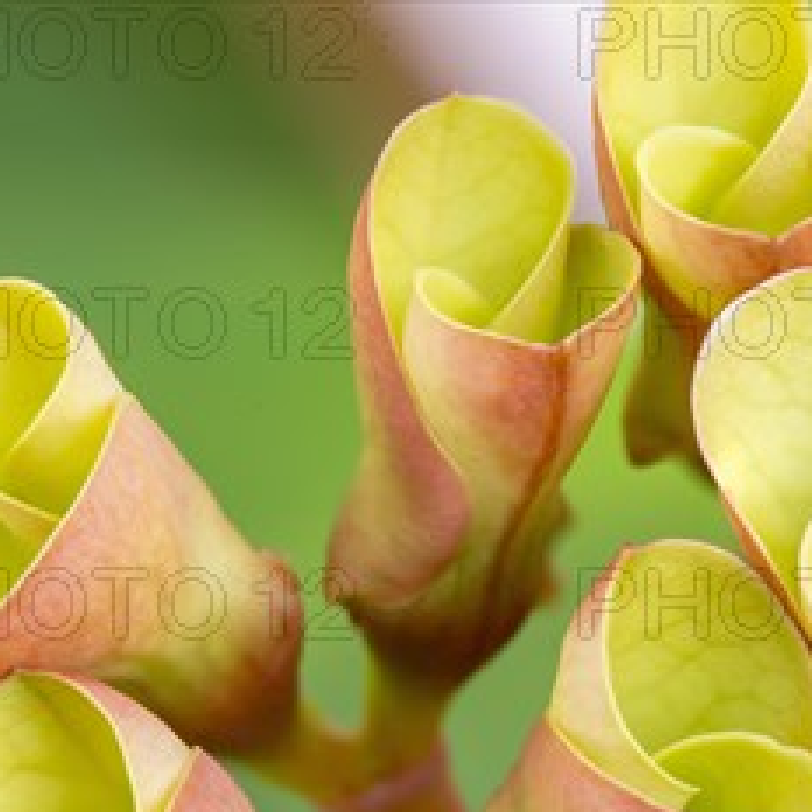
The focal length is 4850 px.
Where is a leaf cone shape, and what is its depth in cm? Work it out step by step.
Pixel: (470, 379)
Opposite edges: (435, 673), (505, 106)
Apparent size = sqrt((505 - 435)^2 + (673 - 106)^2) = 571 px
Physical size ≈ 1.4 cm
Depth = focal length * physical size / apparent size = 4850 * 1.4 / 571 = 11.9 cm
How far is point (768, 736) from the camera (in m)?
0.113
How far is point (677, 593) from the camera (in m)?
0.113
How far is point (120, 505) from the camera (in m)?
0.115
